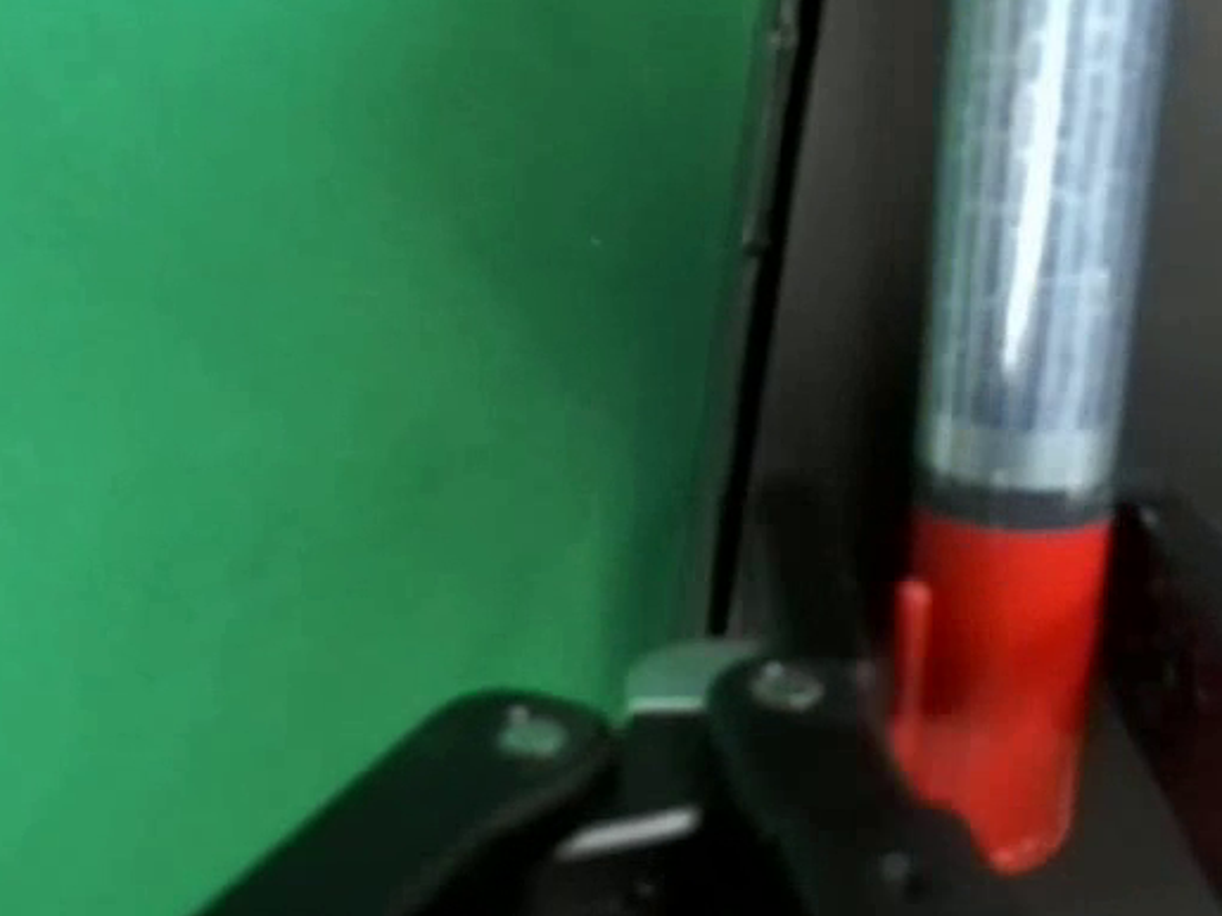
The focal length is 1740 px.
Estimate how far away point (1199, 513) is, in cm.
16.1
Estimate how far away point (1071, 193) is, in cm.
14.2
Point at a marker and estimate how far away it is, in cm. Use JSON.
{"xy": [1068, 79], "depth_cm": 13.9}
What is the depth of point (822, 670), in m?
0.130
